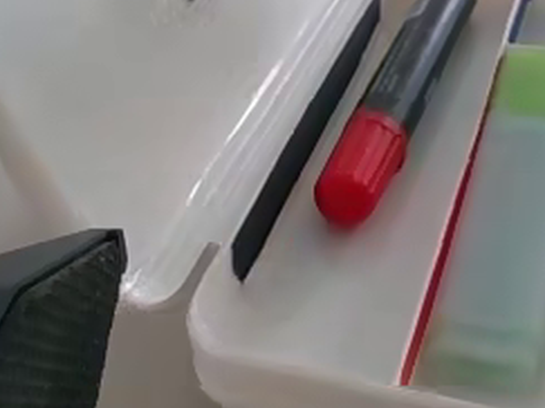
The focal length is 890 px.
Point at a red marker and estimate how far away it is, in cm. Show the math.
Pixel: (368, 155)
Opposite edges: (371, 83), (422, 111)
Apparent span = √((422 - 371)² + (111 - 83)²) = 58 px
True span ≈ 1.6 cm
Distance = focal length × true span / apparent span = 890 × 1.6 / 58 = 24.6 cm
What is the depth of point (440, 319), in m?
0.194
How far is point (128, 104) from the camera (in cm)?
18.4
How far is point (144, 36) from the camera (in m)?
0.191
